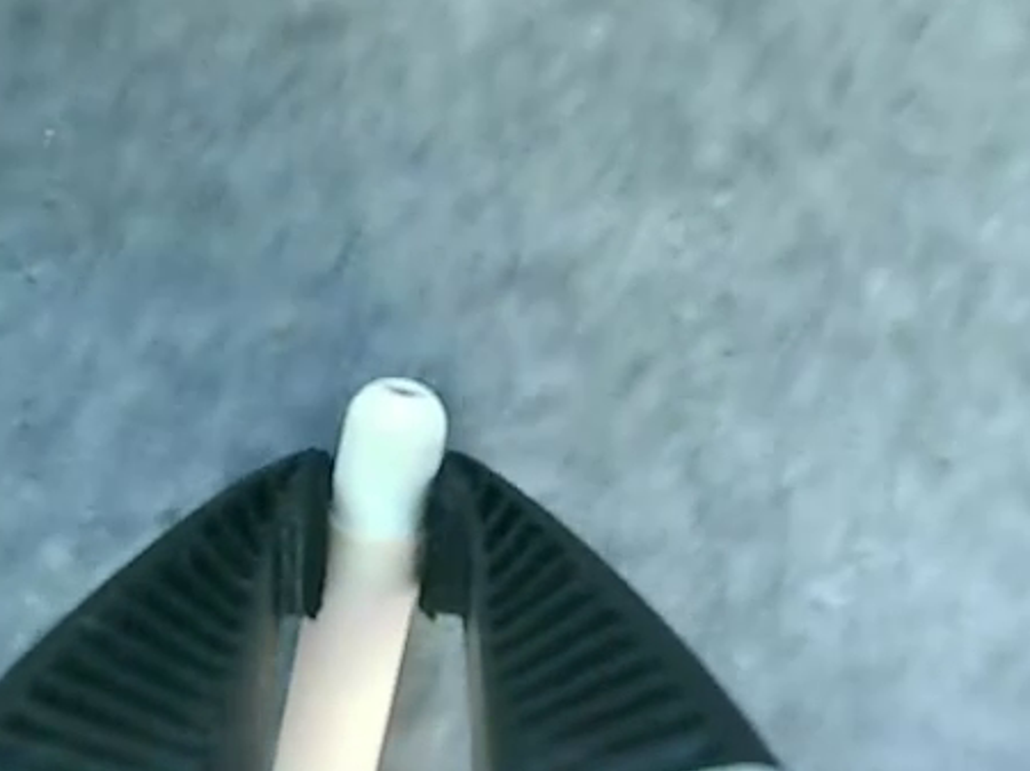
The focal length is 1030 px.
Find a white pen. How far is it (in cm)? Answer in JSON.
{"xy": [390, 433], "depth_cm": 12.0}
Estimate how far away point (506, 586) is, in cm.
10.3
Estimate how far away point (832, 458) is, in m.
0.119
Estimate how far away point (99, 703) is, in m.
0.086
